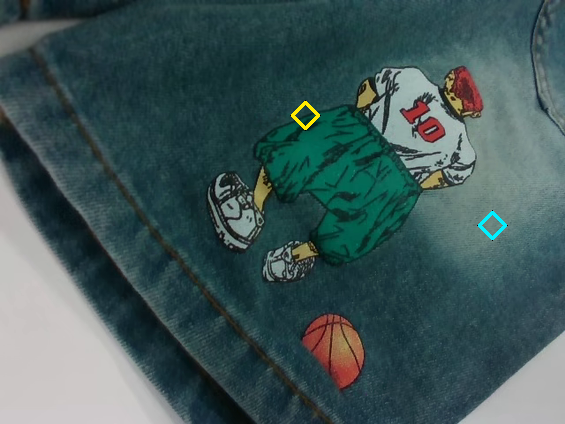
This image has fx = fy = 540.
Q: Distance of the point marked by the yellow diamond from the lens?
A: around 211 mm
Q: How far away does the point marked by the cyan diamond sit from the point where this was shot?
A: around 254 mm
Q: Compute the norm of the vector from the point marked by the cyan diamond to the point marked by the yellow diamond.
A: around 109 mm
